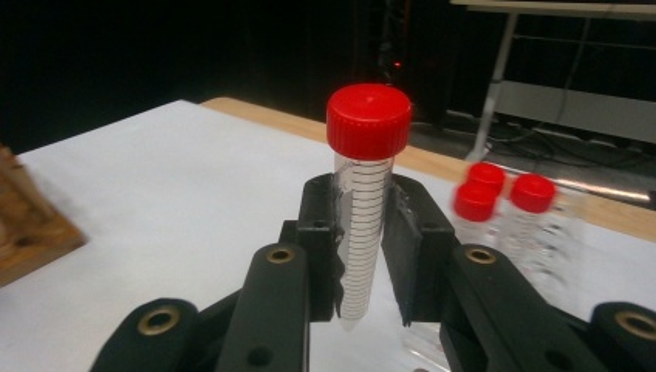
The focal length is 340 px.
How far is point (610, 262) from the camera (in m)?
0.292
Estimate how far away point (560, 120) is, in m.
1.450
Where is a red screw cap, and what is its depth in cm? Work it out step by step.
Location: (474, 200)
Endpoints: (455, 196), (493, 208)
Size in the image = √((493 - 455)² + (208 - 196)²) = 40 px
Actual size ≈ 1.8 cm
Depth = focal length · actual size / size in the image = 340 · 1.8 / 40 = 15.3 cm
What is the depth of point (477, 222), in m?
0.162
